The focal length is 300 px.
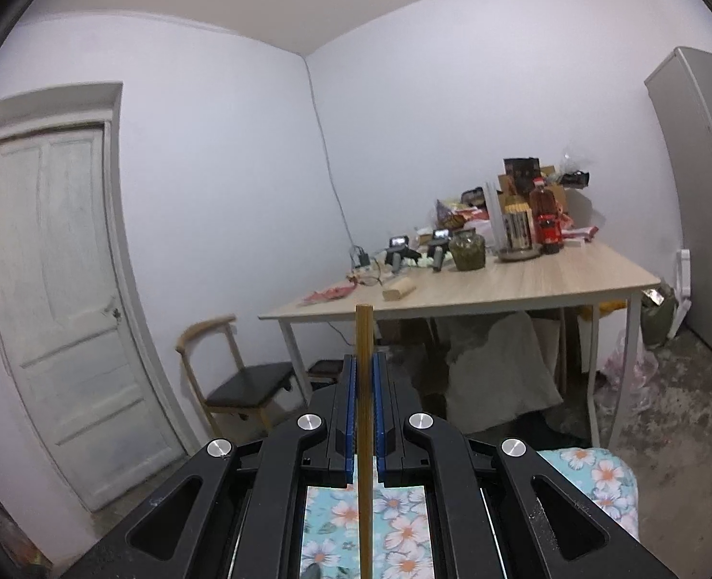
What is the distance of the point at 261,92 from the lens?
171.3 centimetres

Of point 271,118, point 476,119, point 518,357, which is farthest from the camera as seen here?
point 271,118

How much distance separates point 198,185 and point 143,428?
1323 millimetres

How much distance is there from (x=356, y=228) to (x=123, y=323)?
69.76 inches

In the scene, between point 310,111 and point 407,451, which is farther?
point 310,111

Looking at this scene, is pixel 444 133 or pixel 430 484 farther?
pixel 444 133

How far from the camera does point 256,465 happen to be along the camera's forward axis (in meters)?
0.07

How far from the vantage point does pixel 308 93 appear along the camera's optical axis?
2.13 meters

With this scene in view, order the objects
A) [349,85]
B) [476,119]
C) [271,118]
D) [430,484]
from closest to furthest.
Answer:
1. [430,484]
2. [476,119]
3. [271,118]
4. [349,85]

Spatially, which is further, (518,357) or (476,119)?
(476,119)

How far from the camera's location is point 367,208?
2.19m

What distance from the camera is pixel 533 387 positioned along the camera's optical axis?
1060 mm

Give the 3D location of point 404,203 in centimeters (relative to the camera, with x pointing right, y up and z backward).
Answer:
(33.9, 61.3, -202.5)

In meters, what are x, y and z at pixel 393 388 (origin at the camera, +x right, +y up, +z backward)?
(0.012, -0.033, -0.094)

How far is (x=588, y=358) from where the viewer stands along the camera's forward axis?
1065 mm

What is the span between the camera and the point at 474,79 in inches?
58.64

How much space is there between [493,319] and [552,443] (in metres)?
0.65

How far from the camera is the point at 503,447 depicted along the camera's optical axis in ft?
0.20

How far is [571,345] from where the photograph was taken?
3.861ft

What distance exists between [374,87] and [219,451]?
241.4cm

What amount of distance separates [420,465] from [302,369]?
109.0 centimetres

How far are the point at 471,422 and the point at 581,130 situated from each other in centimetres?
179.2

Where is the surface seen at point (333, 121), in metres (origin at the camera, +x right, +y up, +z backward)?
(-0.198, 1.376, -2.147)
